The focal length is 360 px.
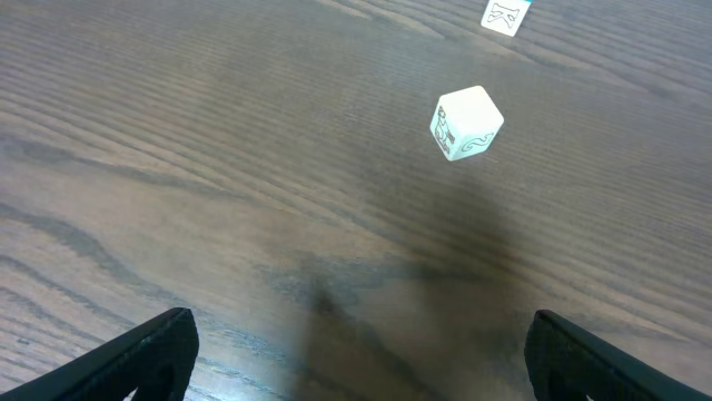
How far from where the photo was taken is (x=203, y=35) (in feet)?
0.88

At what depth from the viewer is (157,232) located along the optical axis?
0.654 feet

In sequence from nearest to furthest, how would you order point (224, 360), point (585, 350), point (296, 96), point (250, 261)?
point (585, 350), point (224, 360), point (250, 261), point (296, 96)

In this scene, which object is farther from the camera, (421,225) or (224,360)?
(421,225)

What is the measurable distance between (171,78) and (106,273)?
0.14 m

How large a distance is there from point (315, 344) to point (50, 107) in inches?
9.00

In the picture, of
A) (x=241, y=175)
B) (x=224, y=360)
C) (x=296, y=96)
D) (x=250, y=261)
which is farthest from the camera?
(x=296, y=96)

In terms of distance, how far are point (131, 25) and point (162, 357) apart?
283mm

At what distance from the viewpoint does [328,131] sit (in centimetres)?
23.5

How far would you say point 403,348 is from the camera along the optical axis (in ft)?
0.59

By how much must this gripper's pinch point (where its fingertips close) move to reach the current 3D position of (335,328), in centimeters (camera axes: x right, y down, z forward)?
(-1.1, 3.0, 8.7)

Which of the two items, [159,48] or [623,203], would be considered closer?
[623,203]

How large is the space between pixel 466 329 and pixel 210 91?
21.8cm

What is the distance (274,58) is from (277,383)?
8.34 inches

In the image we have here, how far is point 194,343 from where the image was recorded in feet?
0.32

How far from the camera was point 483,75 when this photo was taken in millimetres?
266

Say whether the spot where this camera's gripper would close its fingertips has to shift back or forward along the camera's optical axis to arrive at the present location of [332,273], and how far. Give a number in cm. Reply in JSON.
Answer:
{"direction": "forward", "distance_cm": 10.0}

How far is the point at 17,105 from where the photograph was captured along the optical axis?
0.23m

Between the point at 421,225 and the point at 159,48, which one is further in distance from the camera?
the point at 159,48

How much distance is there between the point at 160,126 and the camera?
0.23 m

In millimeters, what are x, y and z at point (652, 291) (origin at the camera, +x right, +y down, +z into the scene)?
(165, 50, 200)

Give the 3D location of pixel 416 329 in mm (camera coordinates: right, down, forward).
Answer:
(30, 65, 184)

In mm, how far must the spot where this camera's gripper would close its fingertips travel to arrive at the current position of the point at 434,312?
105

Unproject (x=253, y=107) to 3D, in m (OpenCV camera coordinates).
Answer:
(-0.070, -0.062, 0.241)

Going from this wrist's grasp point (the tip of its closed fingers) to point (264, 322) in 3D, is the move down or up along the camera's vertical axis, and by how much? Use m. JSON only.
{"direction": "down", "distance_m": 0.027}

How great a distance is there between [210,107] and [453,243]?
17.8 centimetres

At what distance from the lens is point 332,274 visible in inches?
7.66
